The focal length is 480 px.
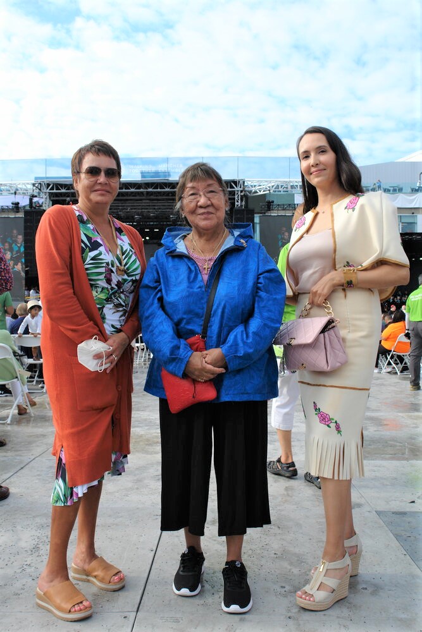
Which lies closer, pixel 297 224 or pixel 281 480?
pixel 297 224

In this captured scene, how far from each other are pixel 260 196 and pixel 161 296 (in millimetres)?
19126

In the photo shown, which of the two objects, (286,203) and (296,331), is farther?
(286,203)

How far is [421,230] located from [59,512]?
22.8m

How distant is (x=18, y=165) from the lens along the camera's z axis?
19.2 metres

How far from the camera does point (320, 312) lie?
1.94 meters

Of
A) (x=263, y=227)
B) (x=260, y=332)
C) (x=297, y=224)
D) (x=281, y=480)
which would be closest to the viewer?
(x=260, y=332)

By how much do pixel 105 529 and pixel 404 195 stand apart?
74.0 feet

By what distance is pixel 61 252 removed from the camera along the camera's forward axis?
1794 millimetres

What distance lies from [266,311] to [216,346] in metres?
0.24

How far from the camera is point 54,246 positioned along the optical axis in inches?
70.0

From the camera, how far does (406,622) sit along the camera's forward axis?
1.70m

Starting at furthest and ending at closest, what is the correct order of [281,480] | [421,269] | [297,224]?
[421,269] → [281,480] → [297,224]

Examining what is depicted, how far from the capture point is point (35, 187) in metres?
19.3

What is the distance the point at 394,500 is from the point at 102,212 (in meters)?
2.35

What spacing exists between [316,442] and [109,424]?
0.82 metres

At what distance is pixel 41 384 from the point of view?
7395 millimetres

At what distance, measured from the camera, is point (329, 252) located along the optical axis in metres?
1.92

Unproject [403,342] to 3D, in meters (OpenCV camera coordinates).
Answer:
(3.60, 0.50, 8.95)

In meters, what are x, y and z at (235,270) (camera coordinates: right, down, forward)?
(0.09, -0.18, 1.87)

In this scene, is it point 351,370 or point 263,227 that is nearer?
point 351,370

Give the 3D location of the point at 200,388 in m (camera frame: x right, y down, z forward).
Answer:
(-0.04, 0.27, 1.80)

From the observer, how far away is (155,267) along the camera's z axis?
6.38 ft
